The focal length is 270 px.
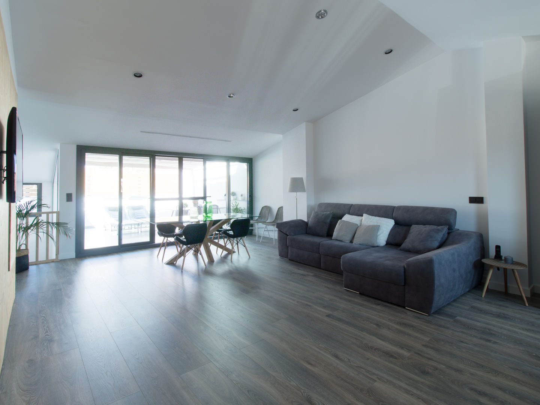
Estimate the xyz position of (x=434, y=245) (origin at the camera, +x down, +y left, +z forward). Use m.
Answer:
(0.53, -2.04, 3.33)

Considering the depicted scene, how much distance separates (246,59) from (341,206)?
2.90m

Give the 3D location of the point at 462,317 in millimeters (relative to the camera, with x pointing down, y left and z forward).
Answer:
(1101, -1842, 2559)

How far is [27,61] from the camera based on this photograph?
9.93 ft

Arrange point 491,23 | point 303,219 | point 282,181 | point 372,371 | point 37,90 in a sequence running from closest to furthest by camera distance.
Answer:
1. point 372,371
2. point 491,23
3. point 37,90
4. point 303,219
5. point 282,181

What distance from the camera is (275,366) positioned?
1.91 meters

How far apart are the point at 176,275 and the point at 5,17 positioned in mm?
3295

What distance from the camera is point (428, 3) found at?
8.95 ft

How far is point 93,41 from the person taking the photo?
284 cm

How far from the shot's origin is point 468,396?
5.14 feet

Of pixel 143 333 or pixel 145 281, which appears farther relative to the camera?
pixel 145 281

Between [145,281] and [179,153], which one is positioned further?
[179,153]

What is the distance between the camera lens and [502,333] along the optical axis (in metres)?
2.25

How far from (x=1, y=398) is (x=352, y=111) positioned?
17.8ft

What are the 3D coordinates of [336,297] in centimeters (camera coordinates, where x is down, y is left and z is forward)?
(109, -77, 314)

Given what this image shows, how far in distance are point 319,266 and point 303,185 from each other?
5.81 ft

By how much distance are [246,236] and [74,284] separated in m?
4.58

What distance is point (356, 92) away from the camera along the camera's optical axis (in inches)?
185

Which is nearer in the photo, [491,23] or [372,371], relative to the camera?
[372,371]

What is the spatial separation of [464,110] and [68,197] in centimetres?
682

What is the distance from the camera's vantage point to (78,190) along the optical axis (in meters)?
5.56

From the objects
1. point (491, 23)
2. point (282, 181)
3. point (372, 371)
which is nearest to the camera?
point (372, 371)

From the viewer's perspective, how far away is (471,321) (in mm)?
2483
